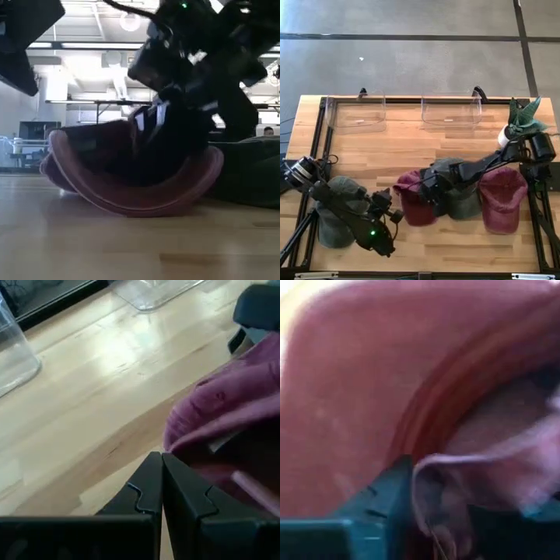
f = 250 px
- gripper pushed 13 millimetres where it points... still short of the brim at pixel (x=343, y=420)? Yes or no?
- yes
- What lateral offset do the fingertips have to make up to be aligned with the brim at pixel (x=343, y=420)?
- 50 millimetres to the left
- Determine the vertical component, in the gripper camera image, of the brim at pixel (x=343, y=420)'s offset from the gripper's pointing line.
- 11 millimetres up
